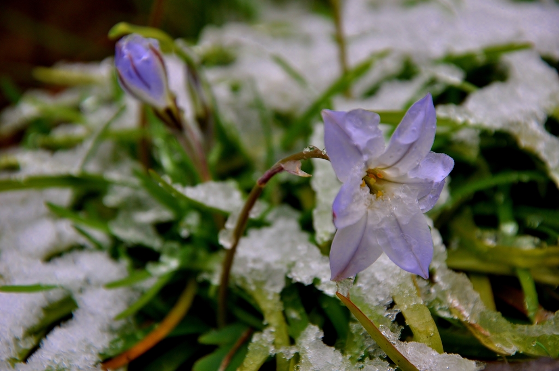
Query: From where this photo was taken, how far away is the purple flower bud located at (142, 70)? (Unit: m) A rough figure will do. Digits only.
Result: 0.12
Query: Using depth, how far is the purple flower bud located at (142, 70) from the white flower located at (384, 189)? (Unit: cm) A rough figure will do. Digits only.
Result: 6
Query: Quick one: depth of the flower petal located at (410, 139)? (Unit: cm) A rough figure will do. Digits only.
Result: 9
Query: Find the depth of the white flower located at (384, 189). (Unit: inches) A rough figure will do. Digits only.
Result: 4
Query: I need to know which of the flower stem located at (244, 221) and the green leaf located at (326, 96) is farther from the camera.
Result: green leaf
